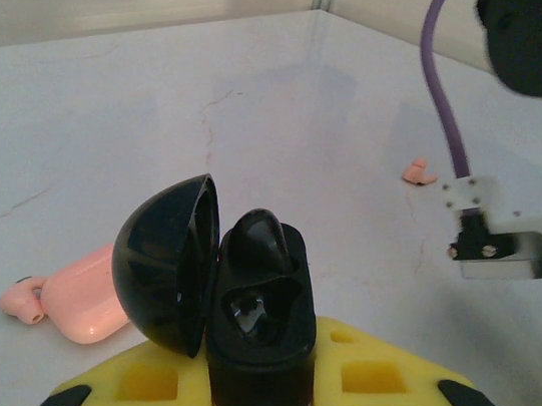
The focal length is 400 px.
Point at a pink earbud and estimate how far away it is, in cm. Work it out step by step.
Pixel: (20, 301)
Endpoints: (20, 319), (23, 279)
Span in pixels = sqrt((23 - 20)^2 + (319 - 279)^2) = 40 px
Real span: about 1.9 cm
Distance = focal length * real span / span in pixels = 400 * 1.9 / 40 = 19.0 cm
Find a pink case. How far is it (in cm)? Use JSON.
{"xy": [78, 298], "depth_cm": 18.6}
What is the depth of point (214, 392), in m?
0.071
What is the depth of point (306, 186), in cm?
31.3
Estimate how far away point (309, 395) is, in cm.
7.2
